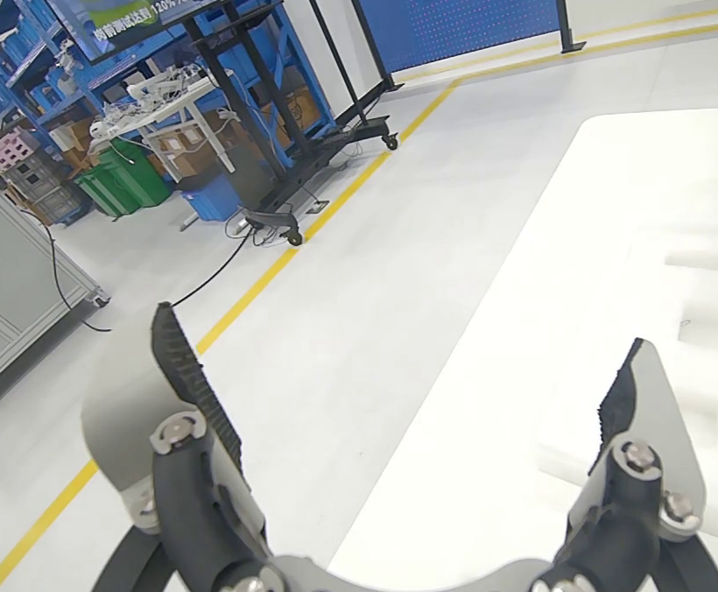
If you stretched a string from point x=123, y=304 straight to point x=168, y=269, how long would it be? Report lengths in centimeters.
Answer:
32.6 cm
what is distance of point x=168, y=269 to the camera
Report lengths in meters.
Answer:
2.761 m
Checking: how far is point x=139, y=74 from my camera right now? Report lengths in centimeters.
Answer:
310.4 cm
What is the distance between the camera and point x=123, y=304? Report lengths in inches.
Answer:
104.2 in
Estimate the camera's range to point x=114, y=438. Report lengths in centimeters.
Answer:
8.9 cm
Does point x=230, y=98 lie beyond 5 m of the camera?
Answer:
no
